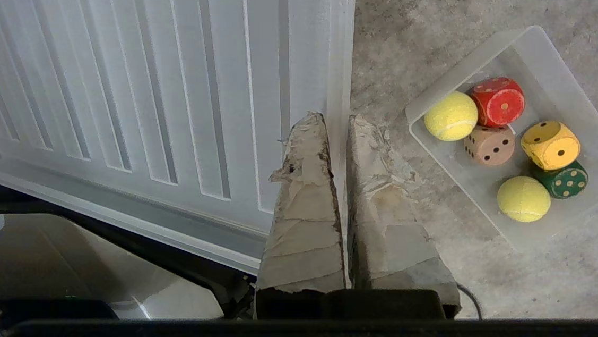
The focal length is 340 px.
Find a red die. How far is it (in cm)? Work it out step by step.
Location: (497, 101)
Endpoints: (492, 78), (506, 125)
Apparent size = sqrt((506 - 492)**2 + (125 - 78)**2) = 49 px
Physical size ~ 6.3 cm
Distance from the camera = focal length * physical size / apparent size = 340 * 6.3 / 49 = 43.7 cm
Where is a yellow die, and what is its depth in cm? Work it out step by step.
Location: (551, 145)
Endpoints: (535, 124), (566, 166)
Apparent size = sqrt((566 - 535)**2 + (166 - 124)**2) = 52 px
Physical size ~ 6.6 cm
Distance from the camera = focal length * physical size / apparent size = 340 * 6.6 / 52 = 43.2 cm
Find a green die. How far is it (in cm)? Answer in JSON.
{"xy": [565, 180], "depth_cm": 44.9}
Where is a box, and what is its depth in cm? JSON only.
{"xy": [591, 188], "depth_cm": 45.6}
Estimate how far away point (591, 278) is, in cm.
57.6
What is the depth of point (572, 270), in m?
0.571
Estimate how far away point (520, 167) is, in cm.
49.7
